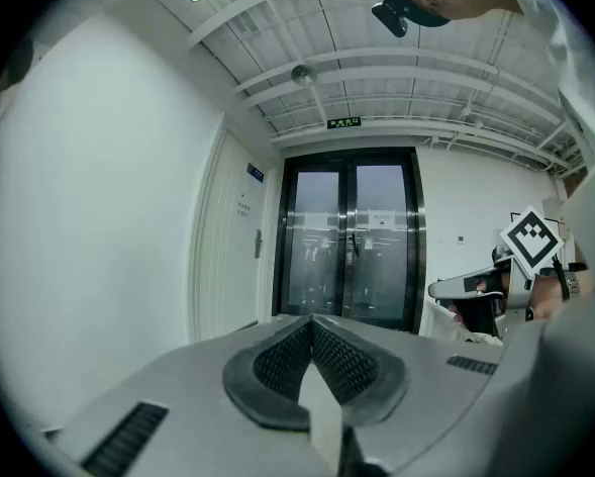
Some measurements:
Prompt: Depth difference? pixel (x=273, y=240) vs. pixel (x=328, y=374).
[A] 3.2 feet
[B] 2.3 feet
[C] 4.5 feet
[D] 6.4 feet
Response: D

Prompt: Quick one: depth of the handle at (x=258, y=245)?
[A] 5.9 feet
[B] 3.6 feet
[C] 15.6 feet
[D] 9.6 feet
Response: A

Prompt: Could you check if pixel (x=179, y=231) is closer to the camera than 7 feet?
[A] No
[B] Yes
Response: B

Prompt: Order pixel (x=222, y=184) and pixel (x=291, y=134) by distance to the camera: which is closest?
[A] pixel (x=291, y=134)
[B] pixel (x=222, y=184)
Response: B

